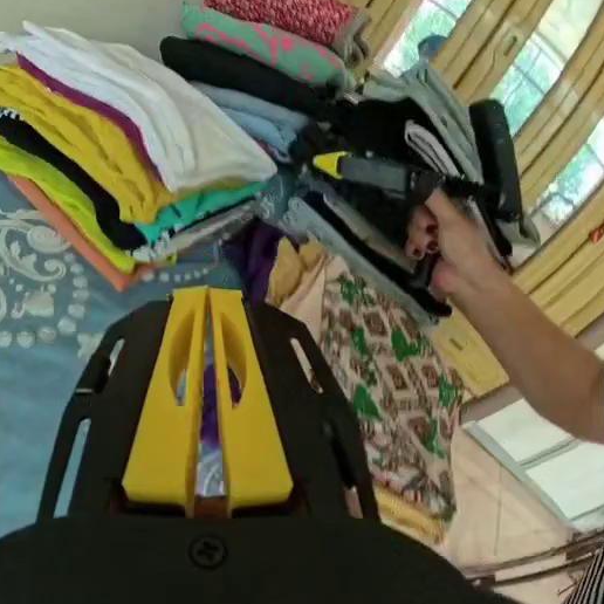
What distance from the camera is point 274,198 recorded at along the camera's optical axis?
1.926 feet

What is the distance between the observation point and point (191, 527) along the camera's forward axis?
4.7 centimetres

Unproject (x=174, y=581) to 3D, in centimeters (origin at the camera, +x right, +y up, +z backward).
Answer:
(-1.7, -4.6, -3.9)

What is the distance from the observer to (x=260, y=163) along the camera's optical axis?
373 millimetres

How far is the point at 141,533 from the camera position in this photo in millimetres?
44

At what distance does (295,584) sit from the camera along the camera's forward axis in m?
0.044

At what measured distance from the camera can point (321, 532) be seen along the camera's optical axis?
53 mm

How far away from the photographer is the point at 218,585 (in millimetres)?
41

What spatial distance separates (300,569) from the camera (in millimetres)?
46

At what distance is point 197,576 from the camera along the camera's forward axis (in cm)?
4.1
